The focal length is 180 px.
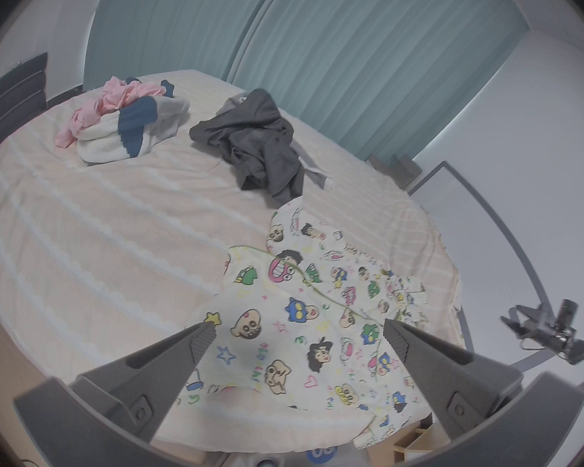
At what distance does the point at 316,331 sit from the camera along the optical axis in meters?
0.280

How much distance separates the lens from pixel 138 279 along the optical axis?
0.198 metres

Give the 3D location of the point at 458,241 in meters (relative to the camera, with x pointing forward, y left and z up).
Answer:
(0.809, -1.000, -0.044)

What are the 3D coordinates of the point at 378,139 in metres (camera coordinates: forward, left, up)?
(1.401, -0.782, 0.867)

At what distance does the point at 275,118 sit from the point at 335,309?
50.4 centimetres

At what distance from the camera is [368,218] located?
0.665 meters

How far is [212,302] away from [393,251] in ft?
2.037

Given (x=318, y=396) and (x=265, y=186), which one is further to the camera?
(x=265, y=186)

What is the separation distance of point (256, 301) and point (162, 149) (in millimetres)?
408

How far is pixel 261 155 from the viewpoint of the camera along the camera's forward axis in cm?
37.7

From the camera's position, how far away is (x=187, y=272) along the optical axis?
244mm

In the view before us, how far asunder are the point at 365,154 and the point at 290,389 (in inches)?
70.98

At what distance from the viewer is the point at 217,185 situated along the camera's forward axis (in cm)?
37.8

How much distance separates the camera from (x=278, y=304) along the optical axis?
27.4 cm

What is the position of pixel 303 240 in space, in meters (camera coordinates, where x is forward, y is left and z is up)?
(0.406, -0.026, -0.016)

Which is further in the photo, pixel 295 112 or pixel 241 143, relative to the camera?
pixel 295 112

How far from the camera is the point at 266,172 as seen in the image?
14.41 inches

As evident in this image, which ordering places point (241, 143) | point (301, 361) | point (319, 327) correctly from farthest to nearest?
1. point (241, 143)
2. point (319, 327)
3. point (301, 361)

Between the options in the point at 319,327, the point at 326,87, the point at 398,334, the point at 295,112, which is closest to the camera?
the point at 398,334

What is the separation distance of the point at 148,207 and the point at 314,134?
1018 millimetres

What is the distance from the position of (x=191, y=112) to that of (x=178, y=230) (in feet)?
1.688

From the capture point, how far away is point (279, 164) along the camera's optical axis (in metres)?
0.362
